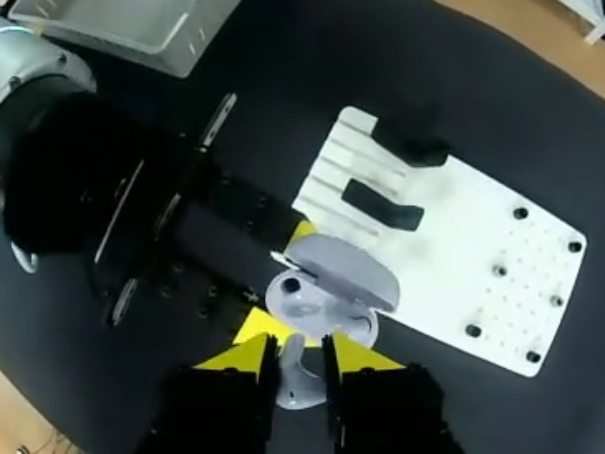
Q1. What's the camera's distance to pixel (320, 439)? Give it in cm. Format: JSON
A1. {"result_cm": 29.0}

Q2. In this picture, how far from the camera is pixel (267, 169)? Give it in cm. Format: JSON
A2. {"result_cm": 31.9}

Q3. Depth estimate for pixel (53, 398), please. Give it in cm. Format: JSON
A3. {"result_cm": 31.0}

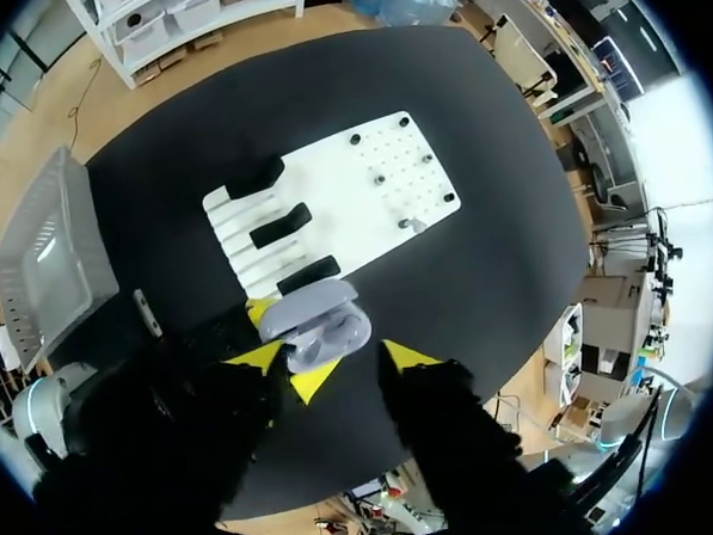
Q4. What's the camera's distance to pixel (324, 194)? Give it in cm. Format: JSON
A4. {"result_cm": 27.8}

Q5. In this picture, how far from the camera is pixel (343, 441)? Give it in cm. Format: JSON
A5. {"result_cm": 29.4}

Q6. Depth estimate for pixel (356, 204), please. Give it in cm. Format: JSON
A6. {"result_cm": 28.7}

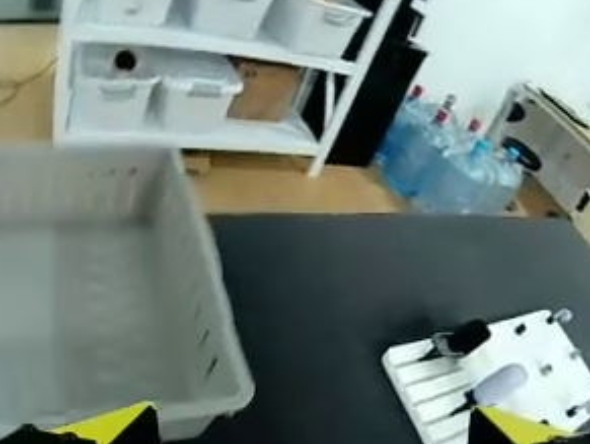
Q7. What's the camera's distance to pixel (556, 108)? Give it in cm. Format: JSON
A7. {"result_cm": 225.7}

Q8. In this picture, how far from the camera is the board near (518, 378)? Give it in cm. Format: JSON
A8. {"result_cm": 31.2}

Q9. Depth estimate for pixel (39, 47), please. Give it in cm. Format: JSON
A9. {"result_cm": 221.4}

